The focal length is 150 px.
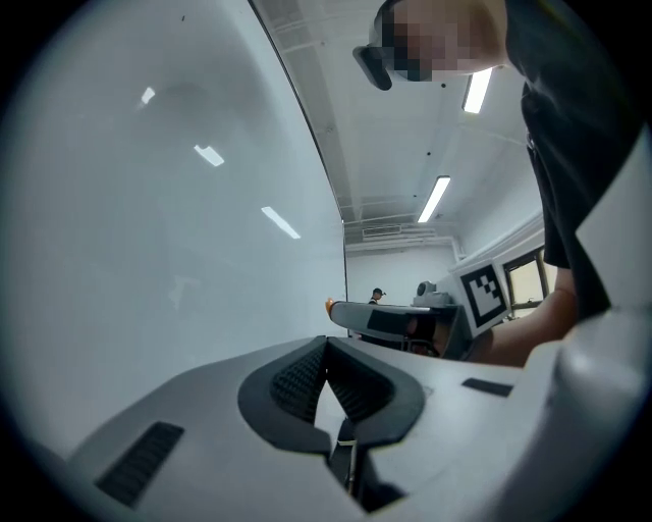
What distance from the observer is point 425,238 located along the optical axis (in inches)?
133.99

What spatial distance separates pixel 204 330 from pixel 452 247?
15.048 ft

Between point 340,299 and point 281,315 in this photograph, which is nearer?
point 281,315

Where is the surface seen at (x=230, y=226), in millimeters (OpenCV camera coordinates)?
(-81, -29, 118)

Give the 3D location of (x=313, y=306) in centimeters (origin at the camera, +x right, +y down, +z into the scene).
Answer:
(-2.3, 9.2, 29.8)

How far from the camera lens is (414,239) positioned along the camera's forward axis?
11.423 ft

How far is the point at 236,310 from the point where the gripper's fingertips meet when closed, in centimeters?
8.4

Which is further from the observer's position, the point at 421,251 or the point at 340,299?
the point at 421,251

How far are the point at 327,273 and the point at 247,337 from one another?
30.6 cm

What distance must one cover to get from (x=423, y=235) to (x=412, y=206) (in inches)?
30.97

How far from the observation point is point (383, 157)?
2154 millimetres

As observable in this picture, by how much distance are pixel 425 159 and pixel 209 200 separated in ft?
10.281

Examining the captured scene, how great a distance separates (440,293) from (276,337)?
0.201 meters

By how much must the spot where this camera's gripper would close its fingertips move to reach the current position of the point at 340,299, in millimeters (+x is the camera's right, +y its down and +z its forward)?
(51, 94, 454)

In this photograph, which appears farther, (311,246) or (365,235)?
(365,235)

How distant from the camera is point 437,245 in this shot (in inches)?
143.34

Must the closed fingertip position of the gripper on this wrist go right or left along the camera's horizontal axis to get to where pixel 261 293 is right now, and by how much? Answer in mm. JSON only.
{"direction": "left", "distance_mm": 75}

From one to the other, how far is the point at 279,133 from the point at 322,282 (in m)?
0.318

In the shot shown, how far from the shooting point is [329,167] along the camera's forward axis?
2447 mm

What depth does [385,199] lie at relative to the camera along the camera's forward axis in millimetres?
3098

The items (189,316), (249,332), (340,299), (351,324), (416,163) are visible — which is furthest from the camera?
(416,163)

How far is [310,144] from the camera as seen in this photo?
347 mm

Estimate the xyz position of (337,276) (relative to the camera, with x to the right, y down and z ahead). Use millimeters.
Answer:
(46, 60, 545)

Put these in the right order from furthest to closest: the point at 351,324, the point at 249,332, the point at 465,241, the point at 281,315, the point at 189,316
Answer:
the point at 465,241 → the point at 281,315 → the point at 351,324 → the point at 249,332 → the point at 189,316

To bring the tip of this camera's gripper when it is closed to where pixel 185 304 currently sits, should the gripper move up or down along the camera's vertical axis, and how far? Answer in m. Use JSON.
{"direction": "up", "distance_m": 0.025}

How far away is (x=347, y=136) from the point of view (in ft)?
5.835

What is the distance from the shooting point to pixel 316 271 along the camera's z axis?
1.090ft
